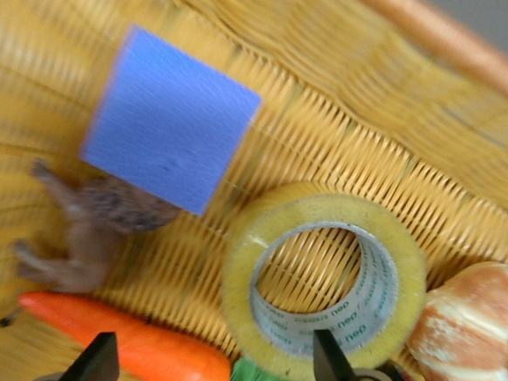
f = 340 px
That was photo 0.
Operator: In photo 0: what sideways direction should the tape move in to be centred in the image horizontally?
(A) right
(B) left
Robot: B
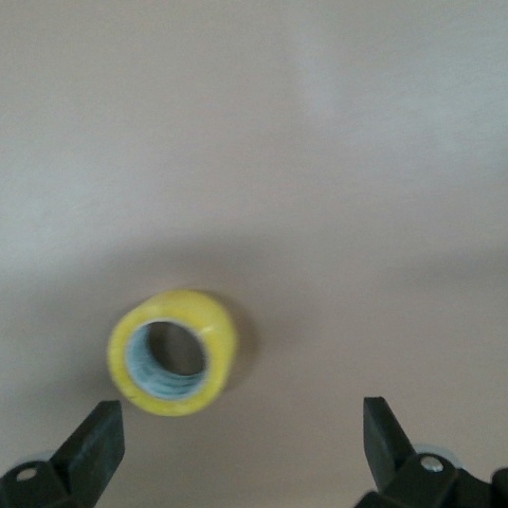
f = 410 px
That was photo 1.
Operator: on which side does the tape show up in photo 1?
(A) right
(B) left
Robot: B
